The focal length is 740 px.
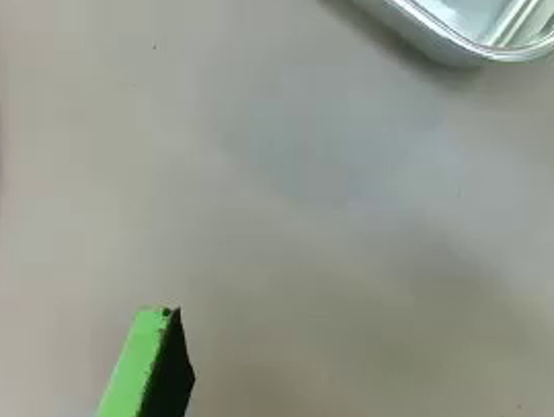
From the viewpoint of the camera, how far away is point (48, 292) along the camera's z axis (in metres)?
0.249

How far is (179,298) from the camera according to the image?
25.0cm

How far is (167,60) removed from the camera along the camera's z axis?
25.0 centimetres

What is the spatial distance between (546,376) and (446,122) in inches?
3.96

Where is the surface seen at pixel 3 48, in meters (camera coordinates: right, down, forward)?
(-0.098, -0.054, 0.248)

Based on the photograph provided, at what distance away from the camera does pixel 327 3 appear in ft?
0.825

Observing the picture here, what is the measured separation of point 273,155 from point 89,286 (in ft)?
0.256

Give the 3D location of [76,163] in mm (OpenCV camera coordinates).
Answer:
(-69, -14, 249)

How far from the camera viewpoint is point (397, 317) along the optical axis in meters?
0.252

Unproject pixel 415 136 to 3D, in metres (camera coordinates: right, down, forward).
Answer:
(0.048, -0.025, 0.253)

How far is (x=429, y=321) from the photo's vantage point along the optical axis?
0.830 ft

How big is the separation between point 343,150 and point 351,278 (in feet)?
0.143

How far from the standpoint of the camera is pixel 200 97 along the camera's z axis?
250mm

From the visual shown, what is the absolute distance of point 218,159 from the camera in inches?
9.86

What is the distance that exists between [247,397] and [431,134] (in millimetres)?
111

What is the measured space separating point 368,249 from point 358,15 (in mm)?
82

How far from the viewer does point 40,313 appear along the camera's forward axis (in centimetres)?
24.8

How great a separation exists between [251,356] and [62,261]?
0.072 m
